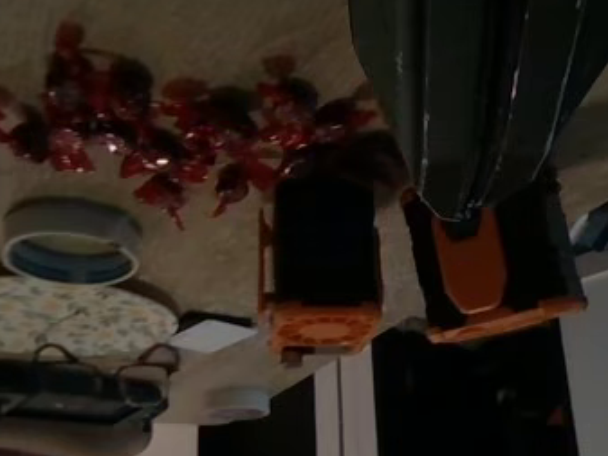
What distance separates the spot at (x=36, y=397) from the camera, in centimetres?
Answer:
75.0 centimetres
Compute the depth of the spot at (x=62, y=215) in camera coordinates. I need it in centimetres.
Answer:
43.2 centimetres
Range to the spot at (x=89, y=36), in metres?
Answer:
0.312 metres
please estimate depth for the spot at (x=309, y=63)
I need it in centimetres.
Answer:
32.6 centimetres
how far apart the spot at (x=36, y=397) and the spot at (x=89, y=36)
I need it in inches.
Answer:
20.9 inches
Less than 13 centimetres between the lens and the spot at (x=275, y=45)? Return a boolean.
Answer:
false
